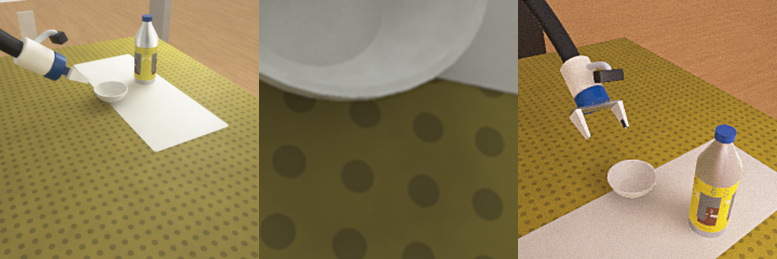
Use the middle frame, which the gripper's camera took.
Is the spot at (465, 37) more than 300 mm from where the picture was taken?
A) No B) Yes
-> A)
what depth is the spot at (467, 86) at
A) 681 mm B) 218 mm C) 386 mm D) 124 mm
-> B)
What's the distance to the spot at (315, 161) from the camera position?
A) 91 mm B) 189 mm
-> B)
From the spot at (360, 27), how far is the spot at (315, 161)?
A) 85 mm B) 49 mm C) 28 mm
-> B)
